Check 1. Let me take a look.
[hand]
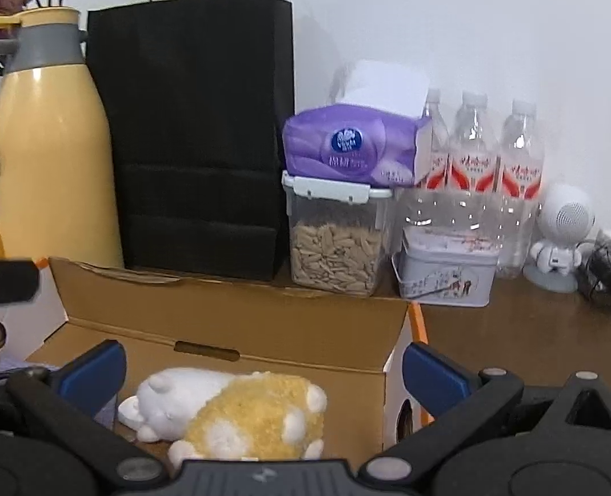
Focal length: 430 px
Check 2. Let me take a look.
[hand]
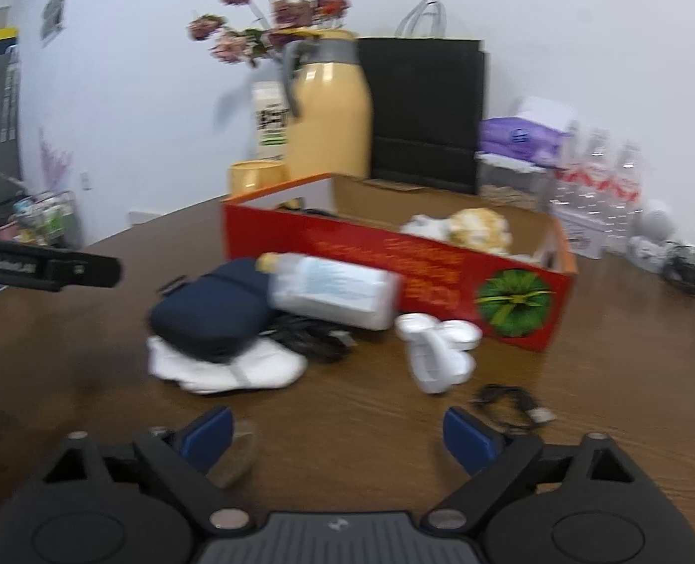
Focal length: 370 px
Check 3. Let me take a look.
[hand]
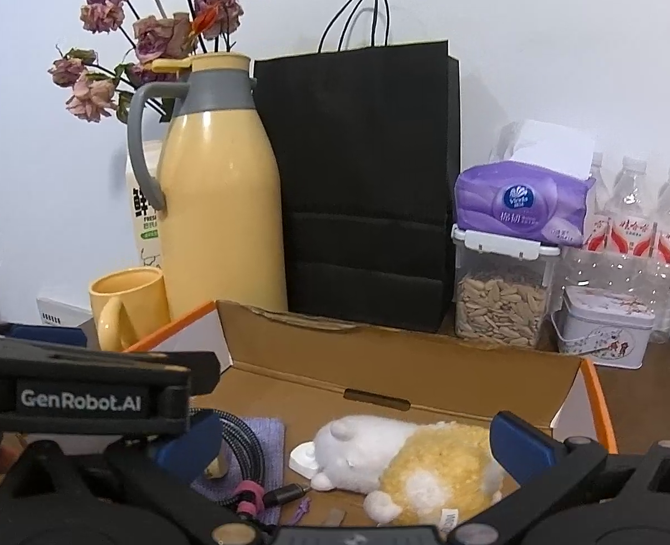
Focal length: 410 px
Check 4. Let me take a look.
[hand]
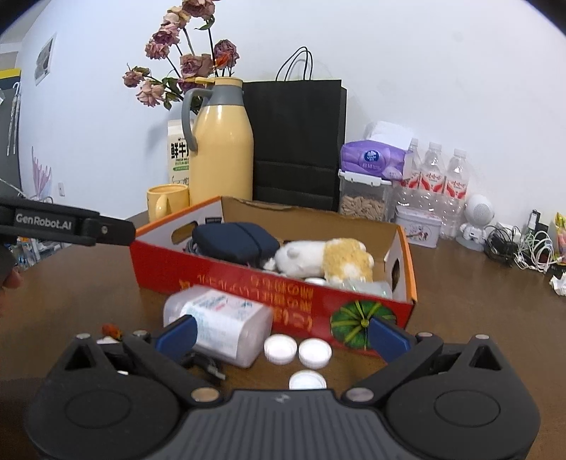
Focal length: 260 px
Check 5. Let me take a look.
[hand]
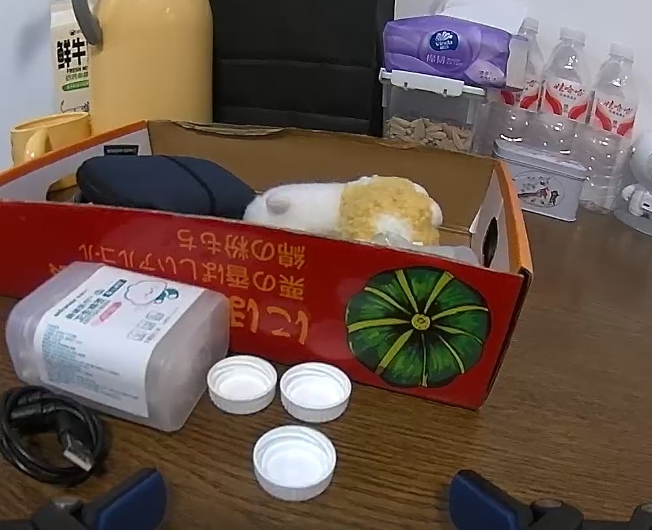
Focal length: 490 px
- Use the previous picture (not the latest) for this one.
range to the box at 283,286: 0.231m
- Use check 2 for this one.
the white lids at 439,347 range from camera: 0.205m
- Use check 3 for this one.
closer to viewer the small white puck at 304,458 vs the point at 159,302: the small white puck at 304,458
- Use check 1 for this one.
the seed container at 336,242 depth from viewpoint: 0.442m
